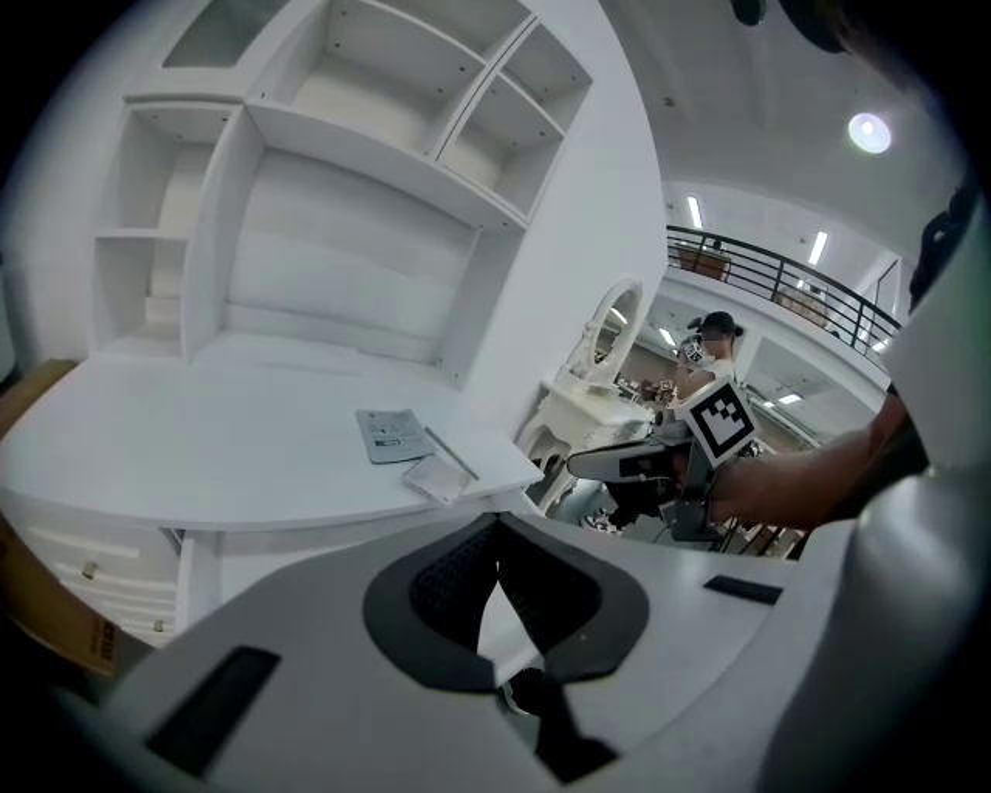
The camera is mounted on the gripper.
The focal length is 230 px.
[request] 10 centimetres of clearance, enough for the square packet near <435, 479>? Answer in JSON.
[reply] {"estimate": true}
[request] The square packet near <435, 479> or the grey packet near <392, 434>, which one's closer? Answer in JSON.
[reply] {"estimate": "square packet"}
[request] What is the distance between the grey packet near <392, 434> and the square packet near <435, 479>, measured point to point (cm)? Answer in JSON.
[reply] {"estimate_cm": 12.6}
